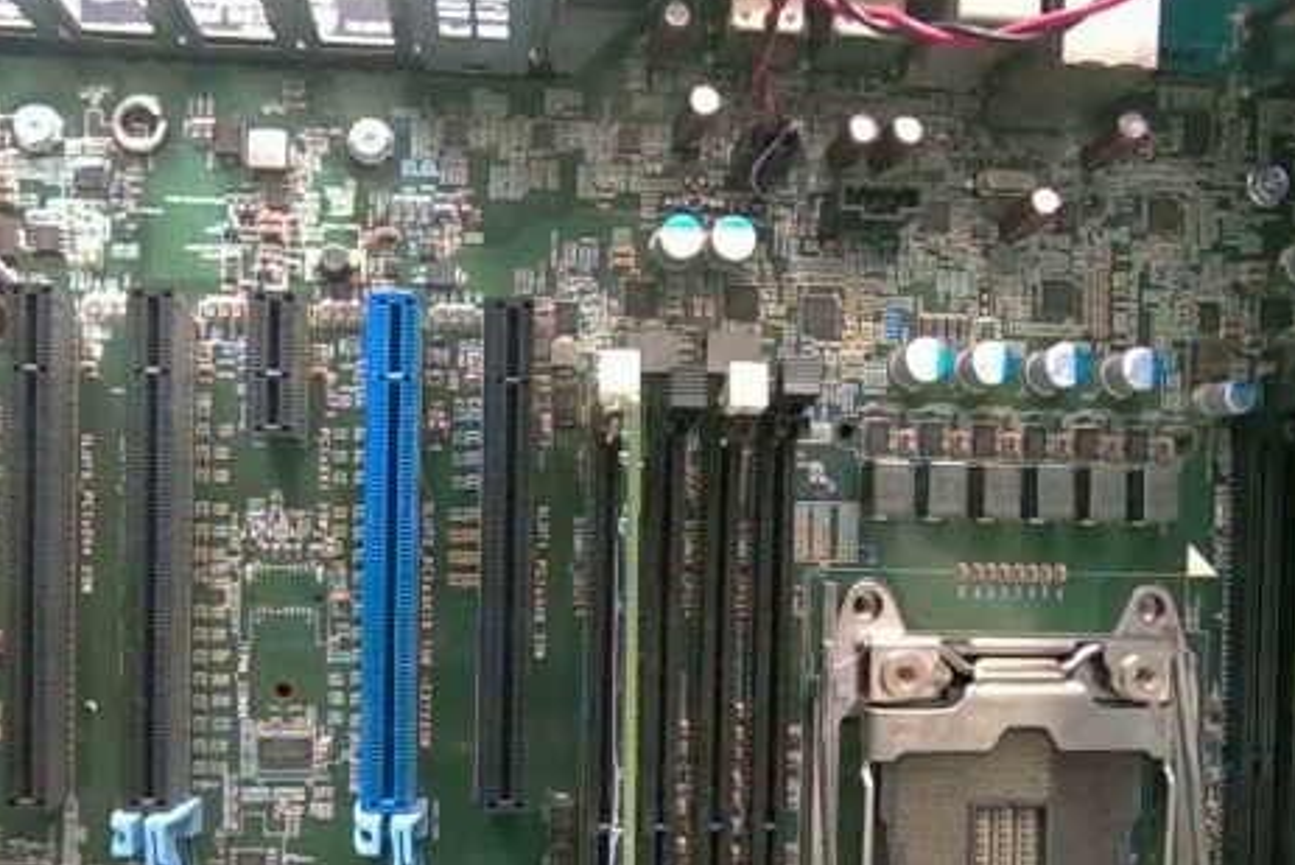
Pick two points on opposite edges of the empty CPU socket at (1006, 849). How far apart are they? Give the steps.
Real span ≈ 7.6 cm
Opposite edges: (811, 843), (1192, 855)
Span in pixels = √((1192 - 811)² + (855 - 843)²) = 381 px
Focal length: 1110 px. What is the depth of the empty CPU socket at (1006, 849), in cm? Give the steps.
Distance from the camera = focal length × real span / span in pixels = 1110 × 7.6 / 381 = 22.1 cm
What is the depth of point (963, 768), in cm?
20.8
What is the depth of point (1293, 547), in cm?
21.3
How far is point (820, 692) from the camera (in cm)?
20.6
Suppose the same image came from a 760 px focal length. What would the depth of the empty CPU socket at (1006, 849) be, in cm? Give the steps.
Distance from the camera = focal length × real span / span in pixels = 760 × 7.6 / 381 = 15.2 cm
